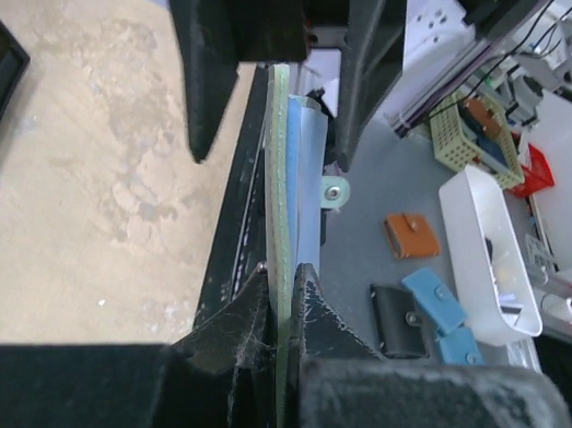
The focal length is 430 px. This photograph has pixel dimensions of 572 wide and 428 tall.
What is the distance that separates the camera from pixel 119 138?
556 millimetres

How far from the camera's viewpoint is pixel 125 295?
46.0cm

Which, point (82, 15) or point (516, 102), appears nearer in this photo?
point (82, 15)

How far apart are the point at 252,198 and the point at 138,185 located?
0.518ft

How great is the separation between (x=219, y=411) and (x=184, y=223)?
0.505 meters

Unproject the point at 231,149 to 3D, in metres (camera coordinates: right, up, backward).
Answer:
(-0.082, 0.099, -0.647)

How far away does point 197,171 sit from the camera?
59.1 centimetres

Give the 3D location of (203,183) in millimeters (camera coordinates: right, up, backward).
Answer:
(-111, 41, -587)

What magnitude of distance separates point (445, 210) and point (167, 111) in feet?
1.779

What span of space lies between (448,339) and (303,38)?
21.86 inches

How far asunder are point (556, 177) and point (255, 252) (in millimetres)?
3052

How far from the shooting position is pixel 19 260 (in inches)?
16.80

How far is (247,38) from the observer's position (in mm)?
221

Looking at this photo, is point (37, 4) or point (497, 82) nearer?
point (37, 4)

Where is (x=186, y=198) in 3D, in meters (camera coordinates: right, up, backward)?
(-0.129, 0.021, -0.562)

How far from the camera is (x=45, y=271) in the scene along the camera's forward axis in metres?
0.433

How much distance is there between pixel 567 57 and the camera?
1.939 ft

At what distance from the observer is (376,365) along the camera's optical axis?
3.3 centimetres

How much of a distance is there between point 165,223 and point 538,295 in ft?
2.523

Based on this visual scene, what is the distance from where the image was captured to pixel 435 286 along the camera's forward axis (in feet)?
2.216

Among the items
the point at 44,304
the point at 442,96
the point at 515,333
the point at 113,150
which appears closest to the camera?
the point at 44,304

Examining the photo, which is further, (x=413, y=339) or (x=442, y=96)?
(x=442, y=96)

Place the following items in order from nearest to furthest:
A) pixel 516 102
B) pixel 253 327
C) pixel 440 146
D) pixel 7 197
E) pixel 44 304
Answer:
pixel 253 327 → pixel 44 304 → pixel 7 197 → pixel 440 146 → pixel 516 102
